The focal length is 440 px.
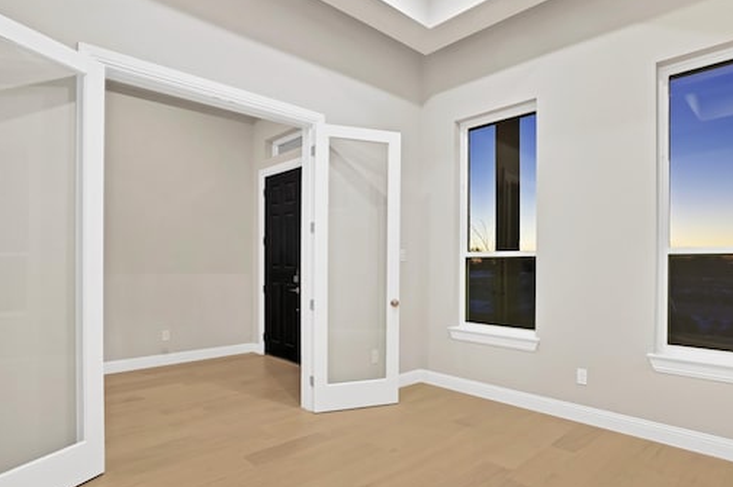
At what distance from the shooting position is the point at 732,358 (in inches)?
104

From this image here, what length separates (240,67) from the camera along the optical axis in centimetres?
331

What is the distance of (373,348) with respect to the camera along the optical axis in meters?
3.89

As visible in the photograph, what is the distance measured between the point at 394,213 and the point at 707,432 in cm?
276

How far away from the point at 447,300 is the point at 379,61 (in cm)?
239

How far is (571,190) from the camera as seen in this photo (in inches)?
133

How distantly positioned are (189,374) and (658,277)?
463 centimetres

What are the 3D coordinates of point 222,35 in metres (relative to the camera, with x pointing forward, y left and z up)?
(3.23, 1.00, 1.45)

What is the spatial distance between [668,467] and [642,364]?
2.28 feet

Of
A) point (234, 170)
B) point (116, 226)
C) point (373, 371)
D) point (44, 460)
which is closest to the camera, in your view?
point (44, 460)

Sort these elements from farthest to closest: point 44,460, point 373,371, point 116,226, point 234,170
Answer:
point 234,170 > point 116,226 > point 373,371 > point 44,460

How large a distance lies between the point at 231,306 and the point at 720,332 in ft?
17.7

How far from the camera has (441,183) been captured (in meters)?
4.41

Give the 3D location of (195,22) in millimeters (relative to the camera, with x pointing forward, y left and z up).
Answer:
(3087, 1138, 1472)

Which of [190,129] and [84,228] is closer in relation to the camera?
[84,228]

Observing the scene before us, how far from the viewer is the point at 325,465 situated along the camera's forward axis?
8.44 feet

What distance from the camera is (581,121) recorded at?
334 centimetres

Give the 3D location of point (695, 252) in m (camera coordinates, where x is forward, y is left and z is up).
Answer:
(2.83, -2.22, -0.07)

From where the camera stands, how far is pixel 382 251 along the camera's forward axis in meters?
3.97

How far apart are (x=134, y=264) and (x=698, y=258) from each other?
5.60m

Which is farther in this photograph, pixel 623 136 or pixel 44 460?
pixel 623 136

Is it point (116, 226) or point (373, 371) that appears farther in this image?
point (116, 226)

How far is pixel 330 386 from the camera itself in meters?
3.59
